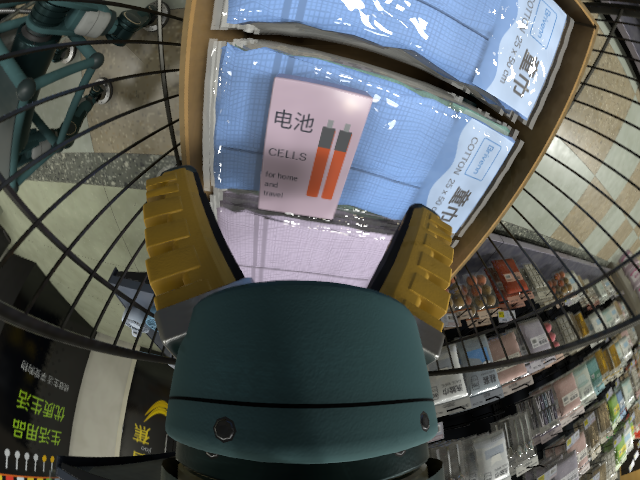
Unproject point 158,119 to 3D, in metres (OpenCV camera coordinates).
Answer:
(-0.522, -0.390, 0.619)

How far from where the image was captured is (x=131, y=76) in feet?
0.344

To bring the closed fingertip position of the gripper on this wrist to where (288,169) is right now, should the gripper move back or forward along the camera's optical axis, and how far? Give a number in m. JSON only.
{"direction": "forward", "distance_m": 0.047}

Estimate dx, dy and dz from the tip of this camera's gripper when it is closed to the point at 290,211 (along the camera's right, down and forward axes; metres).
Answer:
(-0.015, -0.008, 0.073)

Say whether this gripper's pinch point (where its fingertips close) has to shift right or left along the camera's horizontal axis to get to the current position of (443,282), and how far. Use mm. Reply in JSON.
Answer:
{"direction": "right", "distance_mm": 52}

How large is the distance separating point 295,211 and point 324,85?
9.6 cm

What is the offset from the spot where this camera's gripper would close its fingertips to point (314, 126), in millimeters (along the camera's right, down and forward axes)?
(5, -56, 25)

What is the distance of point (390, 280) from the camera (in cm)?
7.7

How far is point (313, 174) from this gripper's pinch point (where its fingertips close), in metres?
0.059

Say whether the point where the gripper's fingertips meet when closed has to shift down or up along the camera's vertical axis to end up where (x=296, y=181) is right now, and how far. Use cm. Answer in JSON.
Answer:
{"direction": "up", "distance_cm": 2.8}

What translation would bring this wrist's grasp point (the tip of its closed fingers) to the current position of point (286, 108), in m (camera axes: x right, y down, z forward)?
(-0.012, -0.065, 0.016)

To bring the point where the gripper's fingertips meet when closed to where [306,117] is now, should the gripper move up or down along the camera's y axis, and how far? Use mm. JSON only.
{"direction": "up", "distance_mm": 61}

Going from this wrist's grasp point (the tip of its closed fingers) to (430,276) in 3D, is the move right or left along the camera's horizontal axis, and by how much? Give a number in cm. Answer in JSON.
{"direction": "right", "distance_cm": 4.8}

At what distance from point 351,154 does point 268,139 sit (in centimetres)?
5.5

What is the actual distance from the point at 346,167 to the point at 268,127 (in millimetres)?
59

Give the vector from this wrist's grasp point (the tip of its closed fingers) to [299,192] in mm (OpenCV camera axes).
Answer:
(-7, -21, 60)

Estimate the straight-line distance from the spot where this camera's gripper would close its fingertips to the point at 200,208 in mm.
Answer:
50

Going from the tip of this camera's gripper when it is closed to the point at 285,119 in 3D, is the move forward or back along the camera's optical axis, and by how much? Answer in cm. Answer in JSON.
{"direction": "forward", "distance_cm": 2.1}

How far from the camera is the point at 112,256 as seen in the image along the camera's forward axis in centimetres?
108.4

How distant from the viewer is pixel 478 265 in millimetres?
1003
